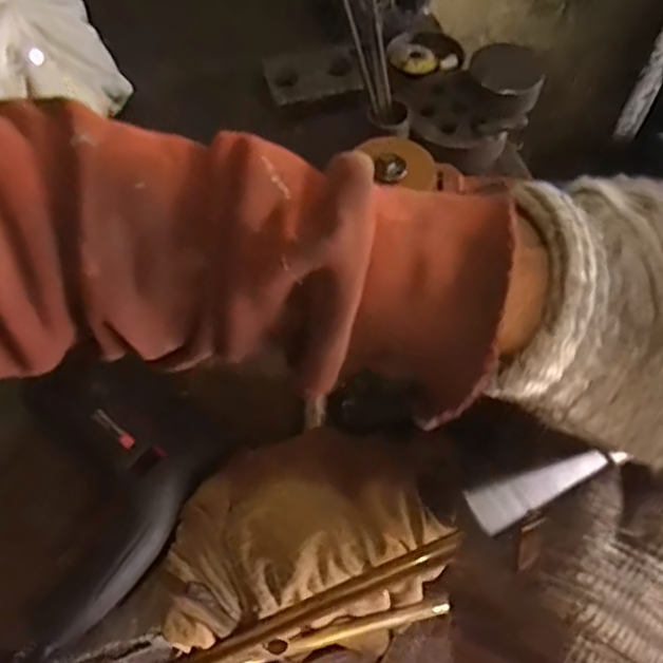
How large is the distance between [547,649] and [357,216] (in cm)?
20.0

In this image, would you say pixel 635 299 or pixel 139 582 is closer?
pixel 635 299

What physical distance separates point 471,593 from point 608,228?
0.185 meters

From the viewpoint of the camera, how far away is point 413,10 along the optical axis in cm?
75.9

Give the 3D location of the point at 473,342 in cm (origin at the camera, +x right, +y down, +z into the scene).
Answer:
(4.5, 0.4, 21.2)

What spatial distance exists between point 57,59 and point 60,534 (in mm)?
416

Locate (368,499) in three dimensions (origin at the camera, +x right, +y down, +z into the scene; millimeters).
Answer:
(27, 123, 487)

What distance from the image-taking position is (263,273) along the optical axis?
203 mm

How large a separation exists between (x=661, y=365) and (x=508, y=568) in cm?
13.7

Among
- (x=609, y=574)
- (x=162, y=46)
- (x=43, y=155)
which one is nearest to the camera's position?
(x=43, y=155)

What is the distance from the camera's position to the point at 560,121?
126.0 centimetres

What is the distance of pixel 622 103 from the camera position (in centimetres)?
121.1

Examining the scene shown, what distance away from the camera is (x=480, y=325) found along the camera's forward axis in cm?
21.0

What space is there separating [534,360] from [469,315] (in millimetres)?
25

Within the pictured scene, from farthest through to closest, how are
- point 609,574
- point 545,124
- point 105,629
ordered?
point 545,124, point 105,629, point 609,574

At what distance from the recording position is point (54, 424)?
533 millimetres

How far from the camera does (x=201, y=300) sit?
218 millimetres

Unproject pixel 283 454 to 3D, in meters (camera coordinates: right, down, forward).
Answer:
(-0.037, 0.095, 0.516)

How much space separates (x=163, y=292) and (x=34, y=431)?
37.6cm

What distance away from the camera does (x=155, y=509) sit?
0.478 meters

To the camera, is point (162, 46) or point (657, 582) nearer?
point (657, 582)

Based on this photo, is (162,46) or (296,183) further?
(162,46)

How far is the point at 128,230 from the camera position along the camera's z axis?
207mm
